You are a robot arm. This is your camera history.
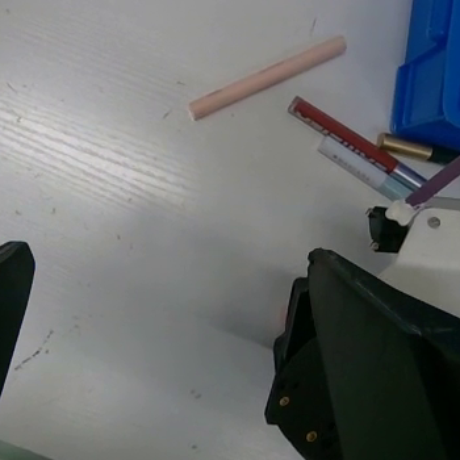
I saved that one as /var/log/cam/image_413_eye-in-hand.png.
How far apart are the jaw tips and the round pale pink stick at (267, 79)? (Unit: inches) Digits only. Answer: 10.8
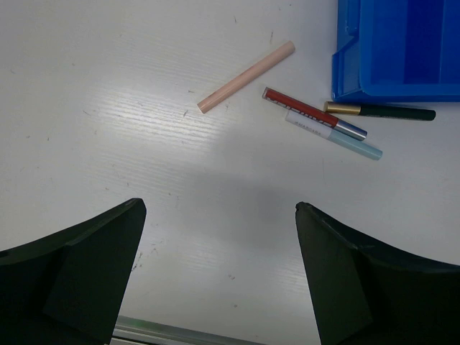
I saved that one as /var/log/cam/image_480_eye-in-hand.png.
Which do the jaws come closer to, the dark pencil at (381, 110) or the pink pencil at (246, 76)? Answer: pink pencil
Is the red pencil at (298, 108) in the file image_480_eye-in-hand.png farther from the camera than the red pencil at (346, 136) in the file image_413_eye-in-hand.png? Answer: no
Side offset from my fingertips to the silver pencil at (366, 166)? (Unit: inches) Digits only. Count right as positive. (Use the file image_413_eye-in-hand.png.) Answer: 5.5
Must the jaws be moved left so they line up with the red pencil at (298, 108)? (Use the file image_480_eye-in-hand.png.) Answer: no
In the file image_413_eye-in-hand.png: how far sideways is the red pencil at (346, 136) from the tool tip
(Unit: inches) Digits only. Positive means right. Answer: 4.9
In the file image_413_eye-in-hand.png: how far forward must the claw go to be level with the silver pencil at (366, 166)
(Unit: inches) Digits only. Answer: 7.4
